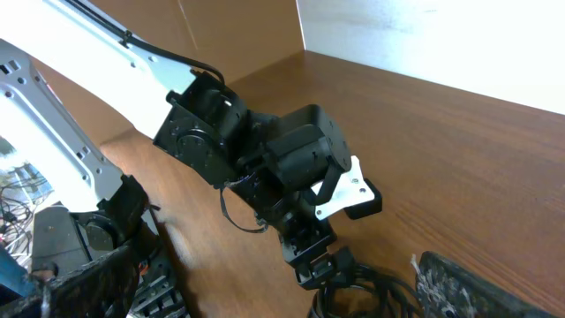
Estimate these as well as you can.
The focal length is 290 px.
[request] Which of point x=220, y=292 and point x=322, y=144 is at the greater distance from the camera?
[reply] point x=220, y=292
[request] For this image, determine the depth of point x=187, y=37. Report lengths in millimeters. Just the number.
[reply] 883
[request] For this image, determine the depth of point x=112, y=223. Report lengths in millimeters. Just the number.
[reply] 368
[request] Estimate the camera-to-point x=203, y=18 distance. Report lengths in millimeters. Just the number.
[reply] 881
